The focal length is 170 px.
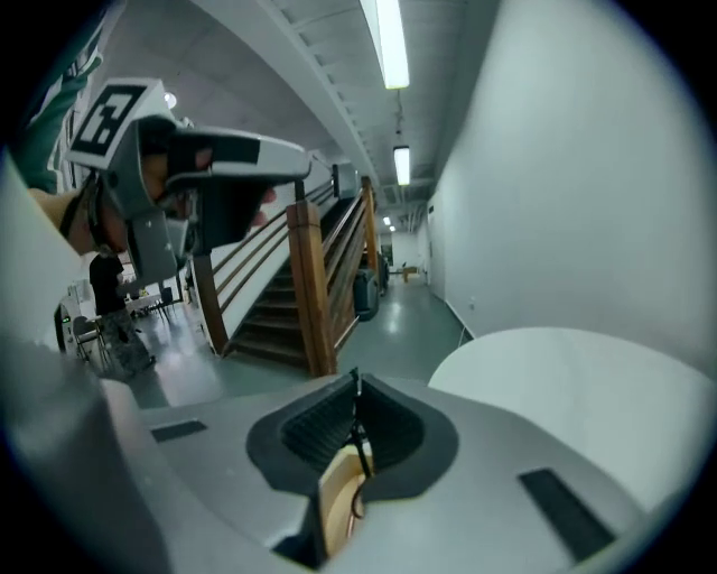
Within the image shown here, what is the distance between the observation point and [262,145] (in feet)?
0.271

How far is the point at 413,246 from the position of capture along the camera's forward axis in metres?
4.382

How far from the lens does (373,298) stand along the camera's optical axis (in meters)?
2.564

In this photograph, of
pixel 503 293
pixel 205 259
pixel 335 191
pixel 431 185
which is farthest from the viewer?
pixel 335 191

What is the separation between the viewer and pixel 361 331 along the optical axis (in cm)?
216.9

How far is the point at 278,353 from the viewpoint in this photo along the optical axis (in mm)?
1460

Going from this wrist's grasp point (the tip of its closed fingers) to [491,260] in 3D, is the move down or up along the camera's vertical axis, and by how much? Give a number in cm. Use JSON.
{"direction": "up", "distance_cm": 28.1}

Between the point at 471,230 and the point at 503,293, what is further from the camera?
the point at 471,230

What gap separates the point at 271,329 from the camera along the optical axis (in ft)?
5.674

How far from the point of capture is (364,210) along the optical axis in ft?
8.548

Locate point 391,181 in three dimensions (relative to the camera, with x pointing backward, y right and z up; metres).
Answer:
(-3.160, 0.674, 2.278)

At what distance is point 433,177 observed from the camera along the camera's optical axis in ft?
8.872

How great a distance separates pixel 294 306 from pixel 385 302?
194.7cm

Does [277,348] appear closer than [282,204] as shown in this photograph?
Yes

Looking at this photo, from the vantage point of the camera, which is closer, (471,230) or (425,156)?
(471,230)

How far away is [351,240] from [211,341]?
2.004 meters

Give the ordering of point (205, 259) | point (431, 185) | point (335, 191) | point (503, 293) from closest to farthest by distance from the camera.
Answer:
point (503, 293)
point (205, 259)
point (431, 185)
point (335, 191)

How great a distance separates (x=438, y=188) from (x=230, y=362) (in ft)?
12.547

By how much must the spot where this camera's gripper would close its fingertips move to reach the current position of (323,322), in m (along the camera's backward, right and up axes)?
(-1.008, -0.236, -0.166)

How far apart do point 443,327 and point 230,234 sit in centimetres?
230.3

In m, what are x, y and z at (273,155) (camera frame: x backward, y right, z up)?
(-0.091, -0.059, 0.093)

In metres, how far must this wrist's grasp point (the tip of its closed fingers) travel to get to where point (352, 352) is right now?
1.698

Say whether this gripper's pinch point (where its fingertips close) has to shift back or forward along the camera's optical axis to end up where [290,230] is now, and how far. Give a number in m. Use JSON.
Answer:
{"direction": "forward", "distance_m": 0.875}

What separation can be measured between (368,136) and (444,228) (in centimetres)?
179.2

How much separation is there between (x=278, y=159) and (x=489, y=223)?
1505 mm

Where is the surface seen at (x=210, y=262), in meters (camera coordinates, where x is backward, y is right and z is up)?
(-1.464, -1.602, 0.290)

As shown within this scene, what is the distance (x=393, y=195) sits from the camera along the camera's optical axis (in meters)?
3.603
